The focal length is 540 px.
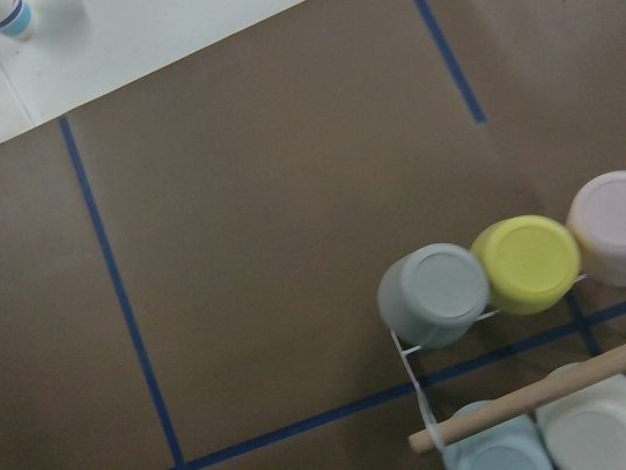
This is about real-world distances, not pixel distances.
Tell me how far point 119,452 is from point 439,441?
360 mm

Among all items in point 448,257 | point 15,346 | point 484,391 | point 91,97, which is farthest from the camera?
point 91,97

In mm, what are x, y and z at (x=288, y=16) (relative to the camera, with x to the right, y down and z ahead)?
(-25, -228, 561)

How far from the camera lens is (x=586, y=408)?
33.0 cm

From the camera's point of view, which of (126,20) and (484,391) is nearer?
(484,391)

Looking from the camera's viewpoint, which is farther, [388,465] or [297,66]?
[297,66]

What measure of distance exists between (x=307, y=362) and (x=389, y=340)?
0.268ft

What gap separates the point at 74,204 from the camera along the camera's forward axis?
578mm

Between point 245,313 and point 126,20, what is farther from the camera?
point 126,20

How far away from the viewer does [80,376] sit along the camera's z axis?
555mm

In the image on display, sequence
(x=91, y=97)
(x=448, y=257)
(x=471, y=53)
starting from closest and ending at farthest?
1. (x=448, y=257)
2. (x=471, y=53)
3. (x=91, y=97)

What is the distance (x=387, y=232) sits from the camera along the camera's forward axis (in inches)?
20.43

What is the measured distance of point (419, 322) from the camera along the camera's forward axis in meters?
0.36

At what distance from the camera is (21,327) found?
1.877 ft

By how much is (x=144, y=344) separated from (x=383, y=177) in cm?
29.4

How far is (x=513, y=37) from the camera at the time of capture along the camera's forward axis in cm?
52.0

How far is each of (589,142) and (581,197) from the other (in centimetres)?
17.7

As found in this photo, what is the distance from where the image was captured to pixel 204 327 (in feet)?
1.77

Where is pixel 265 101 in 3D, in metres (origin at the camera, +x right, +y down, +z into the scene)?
(-0.049, -0.138, 0.555)

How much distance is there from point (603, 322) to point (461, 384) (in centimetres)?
13.7

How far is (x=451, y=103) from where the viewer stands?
523mm

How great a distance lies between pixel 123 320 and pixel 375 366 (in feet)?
0.86

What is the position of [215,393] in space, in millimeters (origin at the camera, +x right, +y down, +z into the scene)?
(-96, 156, 530)
